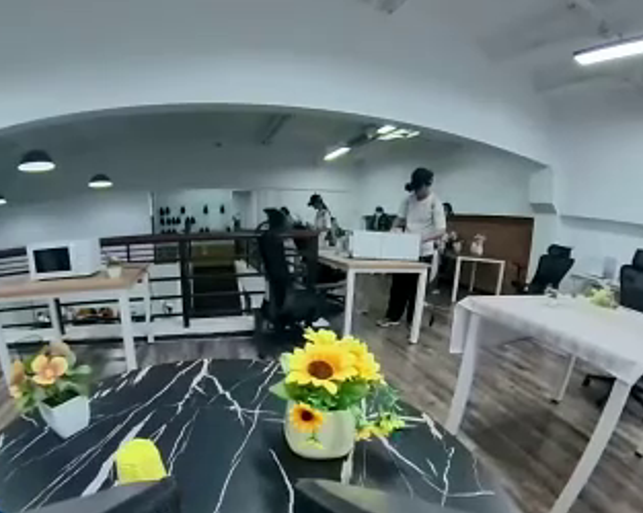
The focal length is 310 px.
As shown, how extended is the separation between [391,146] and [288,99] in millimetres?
4178

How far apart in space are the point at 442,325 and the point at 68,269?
3.79 meters

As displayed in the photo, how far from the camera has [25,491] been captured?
0.20 meters

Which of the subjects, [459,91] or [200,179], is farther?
[200,179]

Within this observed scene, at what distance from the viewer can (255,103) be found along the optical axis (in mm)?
2812

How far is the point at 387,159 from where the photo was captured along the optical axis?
21.713ft

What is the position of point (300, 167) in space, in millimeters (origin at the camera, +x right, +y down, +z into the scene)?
(-318, -1548, 5477)

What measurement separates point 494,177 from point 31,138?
702.3 cm

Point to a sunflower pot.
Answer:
[325,403]

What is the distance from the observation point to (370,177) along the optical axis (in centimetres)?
609.5

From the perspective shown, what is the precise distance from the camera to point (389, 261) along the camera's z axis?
2.97 meters

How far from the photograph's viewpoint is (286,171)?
5377 mm

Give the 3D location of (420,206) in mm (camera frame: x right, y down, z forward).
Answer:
(1009, -524, 3313)

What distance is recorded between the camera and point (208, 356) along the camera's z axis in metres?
2.34

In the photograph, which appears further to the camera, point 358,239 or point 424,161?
point 424,161

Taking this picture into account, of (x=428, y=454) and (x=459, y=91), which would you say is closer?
(x=428, y=454)

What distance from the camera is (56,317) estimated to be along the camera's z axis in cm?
208.6

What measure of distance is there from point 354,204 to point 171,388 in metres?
5.65
